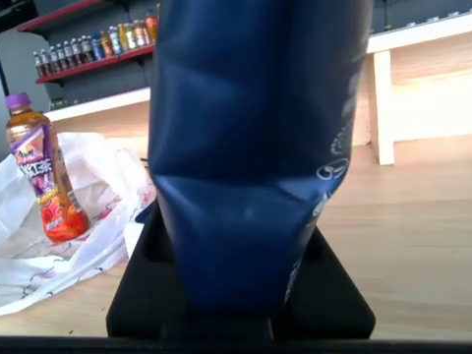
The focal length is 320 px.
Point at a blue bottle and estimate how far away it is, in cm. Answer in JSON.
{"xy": [255, 88], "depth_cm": 4.7}
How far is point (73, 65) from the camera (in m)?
2.407
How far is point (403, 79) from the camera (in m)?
0.476
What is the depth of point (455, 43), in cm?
43.8
